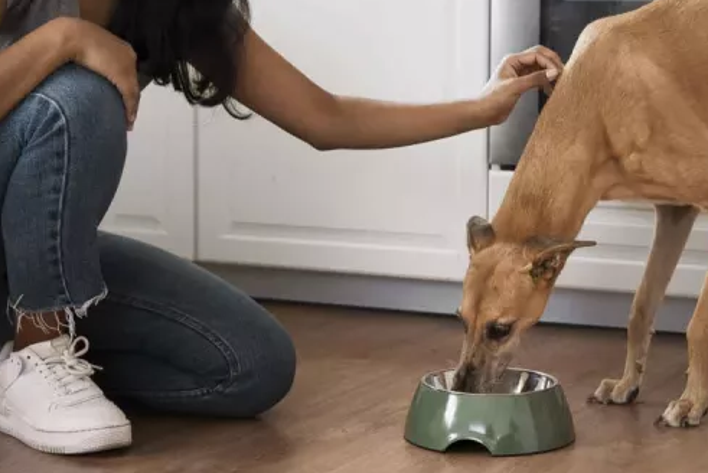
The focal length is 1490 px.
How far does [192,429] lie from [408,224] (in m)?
1.17

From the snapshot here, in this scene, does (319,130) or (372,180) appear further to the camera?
(372,180)

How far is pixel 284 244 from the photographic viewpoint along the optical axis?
3.59 metres

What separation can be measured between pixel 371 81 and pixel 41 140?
1.42m

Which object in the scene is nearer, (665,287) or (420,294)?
(665,287)

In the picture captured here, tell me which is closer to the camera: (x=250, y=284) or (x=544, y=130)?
(x=544, y=130)

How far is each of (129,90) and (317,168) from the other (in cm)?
139

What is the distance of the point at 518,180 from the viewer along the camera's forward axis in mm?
2388

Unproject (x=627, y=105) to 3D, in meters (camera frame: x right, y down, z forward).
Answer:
(0.44, -0.21, 2.38)

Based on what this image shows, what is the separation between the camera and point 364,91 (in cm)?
345

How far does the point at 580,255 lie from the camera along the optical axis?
3248 mm

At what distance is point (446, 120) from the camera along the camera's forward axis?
2463 mm

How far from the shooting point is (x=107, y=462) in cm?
218

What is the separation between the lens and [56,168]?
83.5 inches

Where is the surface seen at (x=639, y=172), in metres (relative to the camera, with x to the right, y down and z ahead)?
(0.46, -0.10, 2.40)

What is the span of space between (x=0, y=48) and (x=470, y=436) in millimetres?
911

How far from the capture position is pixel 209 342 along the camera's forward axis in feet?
7.80

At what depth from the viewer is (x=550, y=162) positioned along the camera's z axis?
2377 mm

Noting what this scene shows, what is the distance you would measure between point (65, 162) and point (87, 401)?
0.36 meters

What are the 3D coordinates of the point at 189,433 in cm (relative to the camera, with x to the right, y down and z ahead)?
(-26, 31, 236)

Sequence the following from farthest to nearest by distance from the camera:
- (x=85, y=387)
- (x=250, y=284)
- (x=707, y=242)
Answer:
(x=250, y=284) → (x=707, y=242) → (x=85, y=387)

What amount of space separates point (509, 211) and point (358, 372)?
60 centimetres

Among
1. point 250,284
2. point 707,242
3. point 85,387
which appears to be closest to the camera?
point 85,387
